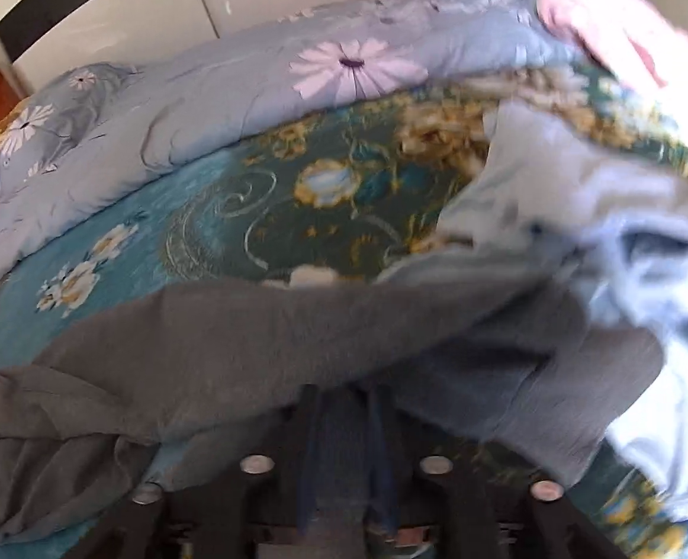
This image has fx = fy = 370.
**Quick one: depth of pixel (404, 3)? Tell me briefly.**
In camera coordinates, pixel (404, 3) has a depth of 0.897 meters.

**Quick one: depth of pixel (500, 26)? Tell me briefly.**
In camera coordinates, pixel (500, 26) has a depth of 0.447 meters.

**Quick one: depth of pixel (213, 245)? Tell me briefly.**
In camera coordinates, pixel (213, 245) has a depth of 0.359 meters.

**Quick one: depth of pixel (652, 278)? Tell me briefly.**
In camera coordinates, pixel (652, 278) has a depth of 0.140 meters.

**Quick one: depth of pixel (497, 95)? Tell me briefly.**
In camera coordinates, pixel (497, 95) has a depth of 0.427 meters.

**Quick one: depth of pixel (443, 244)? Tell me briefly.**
In camera coordinates, pixel (443, 244) has a depth of 0.277 meters.

